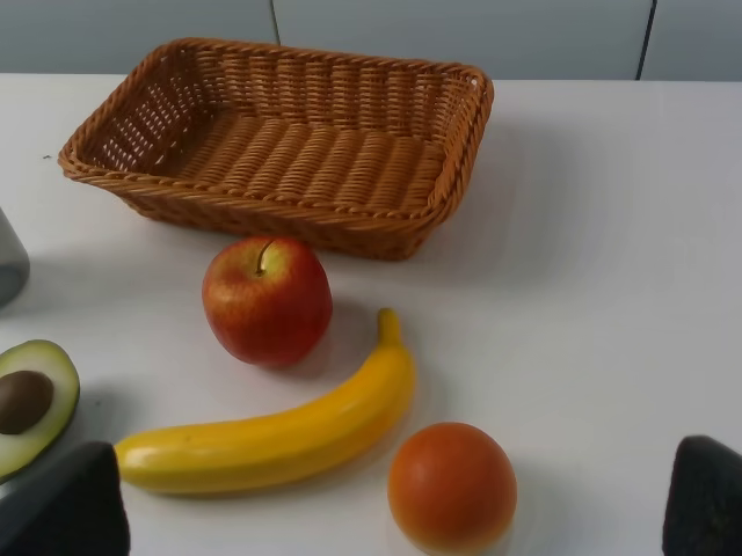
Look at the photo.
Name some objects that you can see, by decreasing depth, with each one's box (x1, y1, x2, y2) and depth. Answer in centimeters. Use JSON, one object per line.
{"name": "brown wicker basket", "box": [59, 38, 494, 259], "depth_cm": 56.8}
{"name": "avocado half", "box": [0, 341, 80, 483], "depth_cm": 40.9}
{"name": "red apple", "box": [202, 236, 333, 367], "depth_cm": 39.8}
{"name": "yellow banana", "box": [116, 309, 415, 495], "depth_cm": 37.7}
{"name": "orange fruit", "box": [387, 423, 517, 555], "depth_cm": 33.7}

